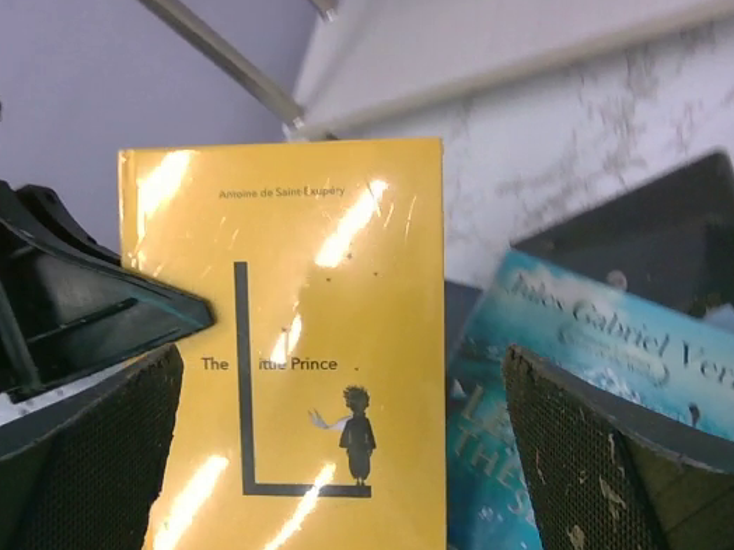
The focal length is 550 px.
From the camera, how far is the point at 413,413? 9.6 in
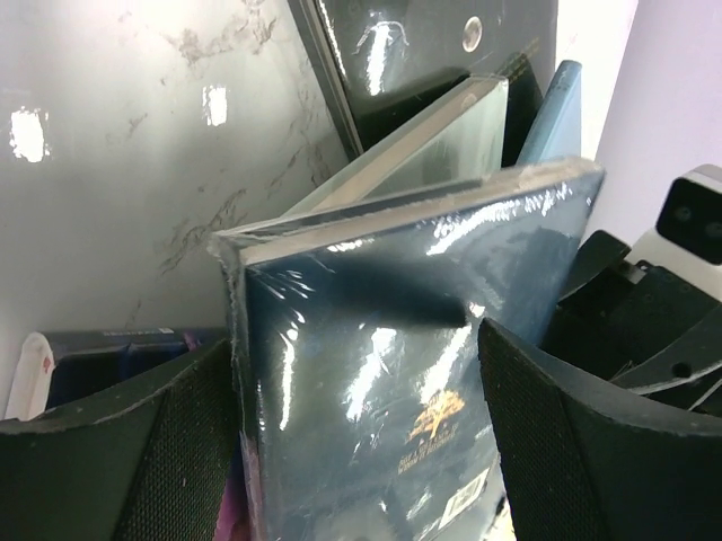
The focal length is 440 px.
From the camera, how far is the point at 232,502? 6.0 in
